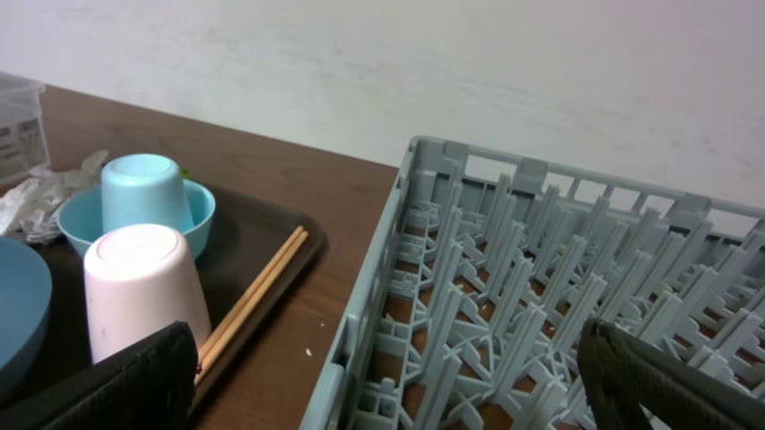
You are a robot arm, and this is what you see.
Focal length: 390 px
Would you say the black tray at (254, 225) is less than 14 centimetres from the gripper's fingertips? Yes or no?
no
What lateral offset do the fingertips have to make up to be aligned with the white cup at (145, 294)?
It's 13.3 centimetres to the left.
Still short of the white cup at (145, 294) after the jaws advance 5 centimetres straight ahead? Yes or no?
yes
Compute the lateral displacement of the light blue bowl at (80, 221) from the center of the fingertips.
Maybe 24.5 centimetres to the left.
From the tips of the fingers, how far forward along the approach axis is the light blue bowl at (80, 221)?
About 20.9 centimetres, forward only.
